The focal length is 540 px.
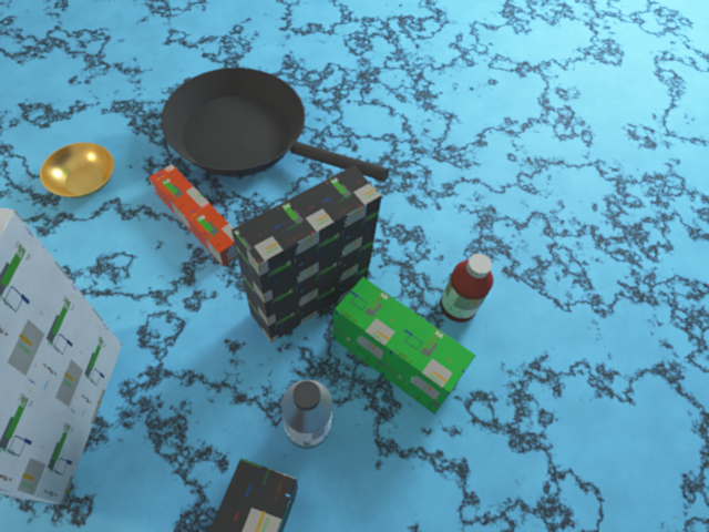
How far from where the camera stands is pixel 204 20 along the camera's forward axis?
110.3cm

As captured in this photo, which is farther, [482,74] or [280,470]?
[482,74]

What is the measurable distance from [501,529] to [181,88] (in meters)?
0.841

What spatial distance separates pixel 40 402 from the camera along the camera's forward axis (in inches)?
21.98

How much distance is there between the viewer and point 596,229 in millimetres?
898

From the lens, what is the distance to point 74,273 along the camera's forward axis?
0.794 m

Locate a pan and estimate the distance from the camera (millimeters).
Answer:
[244, 124], 959 millimeters

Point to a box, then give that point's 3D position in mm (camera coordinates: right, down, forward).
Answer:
(307, 251), at (-54, -17, 618)

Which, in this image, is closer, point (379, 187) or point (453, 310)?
point (453, 310)

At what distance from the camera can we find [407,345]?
26.32 inches

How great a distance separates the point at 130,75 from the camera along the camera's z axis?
1.008 metres

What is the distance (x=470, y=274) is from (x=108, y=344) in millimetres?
479

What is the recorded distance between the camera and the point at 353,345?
28.85 inches

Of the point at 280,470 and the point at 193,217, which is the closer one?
the point at 280,470

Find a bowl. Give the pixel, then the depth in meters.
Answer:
[76, 170], 0.884 meters

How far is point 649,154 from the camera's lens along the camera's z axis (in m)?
0.995

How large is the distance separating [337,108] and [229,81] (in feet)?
0.657

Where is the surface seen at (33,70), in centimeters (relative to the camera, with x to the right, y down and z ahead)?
(-59.3, -36.2, 99.8)

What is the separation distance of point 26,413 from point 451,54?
0.962 m

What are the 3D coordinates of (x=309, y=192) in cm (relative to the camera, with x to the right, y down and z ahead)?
(-5.2, -8.5, 62.6)
